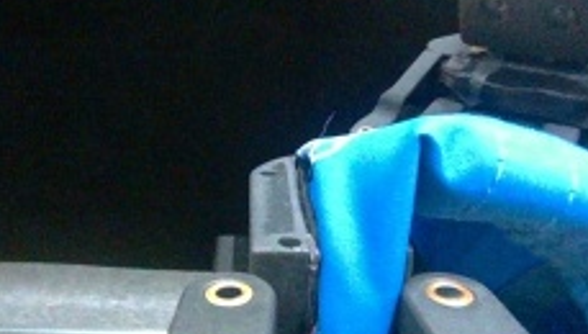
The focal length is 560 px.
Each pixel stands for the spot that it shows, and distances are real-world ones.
Point x=173, y=271 and point x=466, y=155 sit about 156 cm from each other.
Checking point x=466, y=155 against point x=214, y=109, the one with less depth is point x=466, y=155.
The camera is separated from point x=276, y=263 by 8 cm.
The camera's distance to point x=173, y=271 comes out to 156 cm.
